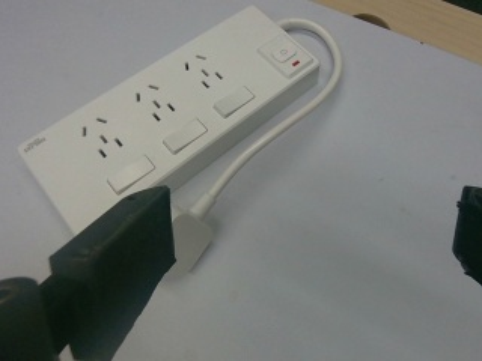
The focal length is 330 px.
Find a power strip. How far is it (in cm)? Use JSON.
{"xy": [155, 130], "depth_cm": 23.1}
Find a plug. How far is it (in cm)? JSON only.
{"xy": [193, 235], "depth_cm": 20.3}
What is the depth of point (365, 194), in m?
0.242
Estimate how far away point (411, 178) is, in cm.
24.8
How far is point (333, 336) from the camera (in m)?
0.205
